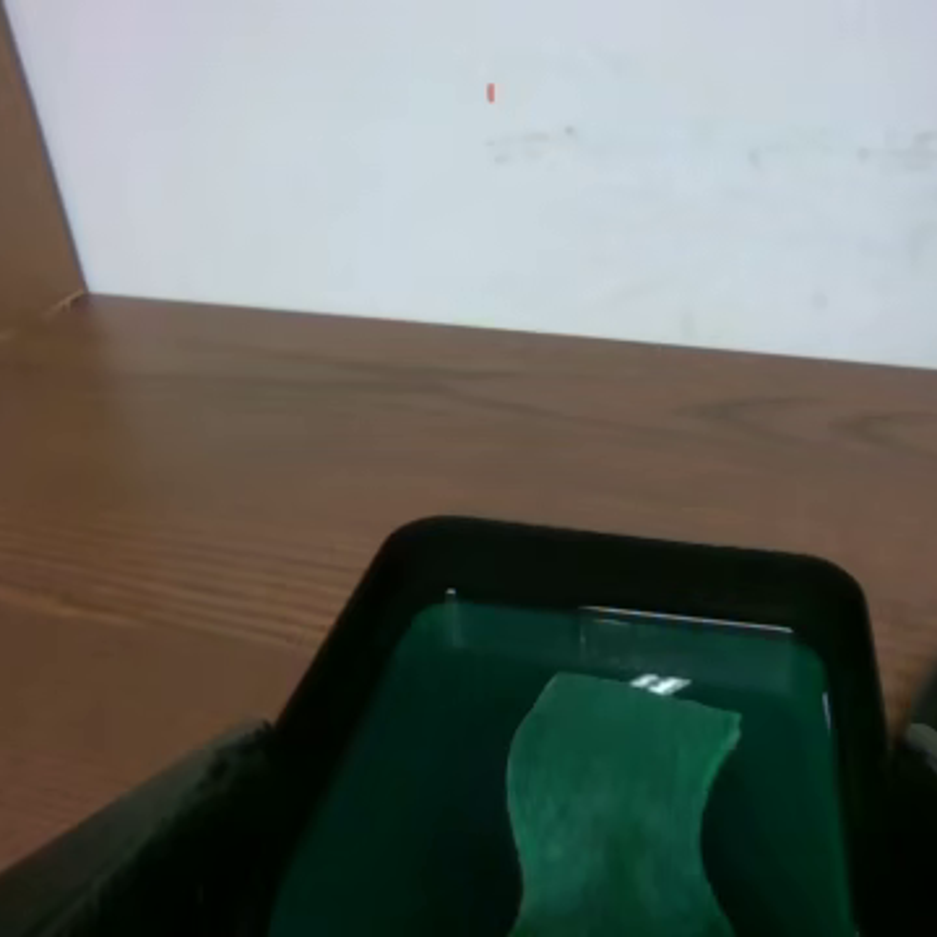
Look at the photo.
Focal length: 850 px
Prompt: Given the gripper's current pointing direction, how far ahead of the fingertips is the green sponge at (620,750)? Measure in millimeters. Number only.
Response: 127

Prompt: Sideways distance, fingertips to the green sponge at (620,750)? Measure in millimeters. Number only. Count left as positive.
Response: -11

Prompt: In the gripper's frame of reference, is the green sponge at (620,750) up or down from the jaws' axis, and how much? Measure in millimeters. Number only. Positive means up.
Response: -121

